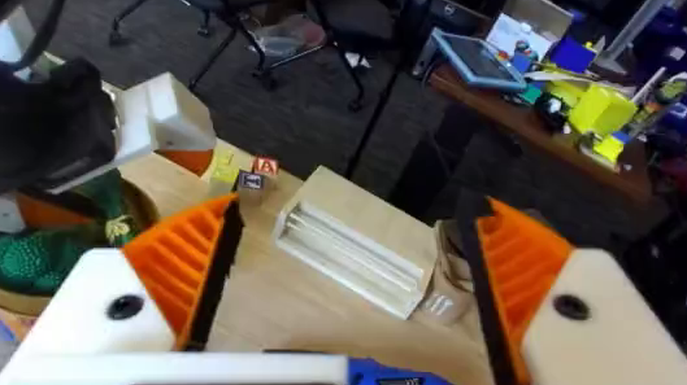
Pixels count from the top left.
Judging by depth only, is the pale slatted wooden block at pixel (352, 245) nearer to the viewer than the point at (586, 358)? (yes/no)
No.
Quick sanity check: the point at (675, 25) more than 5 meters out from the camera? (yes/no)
No.
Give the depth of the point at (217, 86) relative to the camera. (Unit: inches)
Approx. 77.7 inches.
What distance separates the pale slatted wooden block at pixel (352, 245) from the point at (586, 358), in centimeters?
Approx. 46.0 centimeters.
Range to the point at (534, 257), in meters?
Approx. 0.137 meters.
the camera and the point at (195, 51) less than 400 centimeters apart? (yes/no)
Yes.
